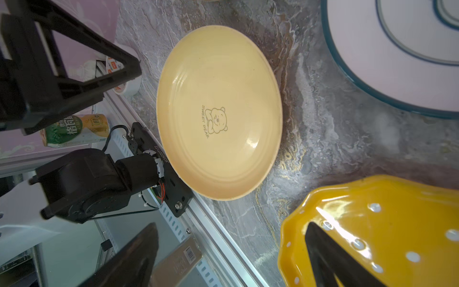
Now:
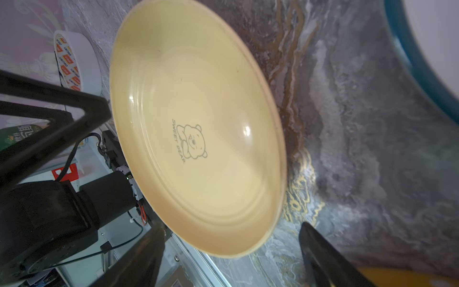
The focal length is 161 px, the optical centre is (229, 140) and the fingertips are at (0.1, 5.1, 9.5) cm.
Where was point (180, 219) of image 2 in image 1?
[200, 182]
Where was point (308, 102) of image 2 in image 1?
[294, 86]
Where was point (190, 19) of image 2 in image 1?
[228, 39]
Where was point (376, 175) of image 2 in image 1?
[332, 126]
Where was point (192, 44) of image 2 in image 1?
[225, 54]
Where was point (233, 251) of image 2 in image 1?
[244, 191]
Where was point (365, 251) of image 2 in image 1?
[330, 178]
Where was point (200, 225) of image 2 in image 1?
[216, 185]
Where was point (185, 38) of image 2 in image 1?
[221, 50]
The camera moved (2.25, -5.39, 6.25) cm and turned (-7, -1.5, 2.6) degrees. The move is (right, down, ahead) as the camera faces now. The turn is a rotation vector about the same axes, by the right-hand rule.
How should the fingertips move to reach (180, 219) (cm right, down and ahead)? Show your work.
In image 1: (200, 182)
Lens distortion: small
Without the rotation = (200, 182) rotated by (7, 1.5, -2.6) degrees = (206, 163)
Shift in y = 163 − 219 = -56 px
Pixels from centre = 163 − 140 = 23 px
Depth = (focal length × move down − pixels from centre × move ahead) ÷ shift = (161 × (-5.39) − 23 × 6.25) ÷ (-56) = (-867.79 − 143.75) ÷ (-56) = -1011.54 ÷ (-56) = 18.1 cm
Right of the camera ≈ -5.5 cm
Down from the camera ≈ 8.2 cm
Offset = (right, down, depth) − fingertips = (-5.5, 8.2, 18.1) − (0.1, 5.1, 9.5) = (-5.6, 3.1, 8.6) cm
Between the fingers? no
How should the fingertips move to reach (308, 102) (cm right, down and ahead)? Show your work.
In image 1: (294, 86)
Lens distortion: small, but non-square pixels can throw off triangulation
Depth ≈ 9.5 cm
Right of the camera ≈ 4.6 cm
Down from the camera ≈ -2.1 cm
Offset = (right, down, depth) − fingertips = (4.6, -2.1, 9.5) − (0.1, 5.1, 9.5) = (4.5, -7.2, 0.0) cm
Between the fingers? no
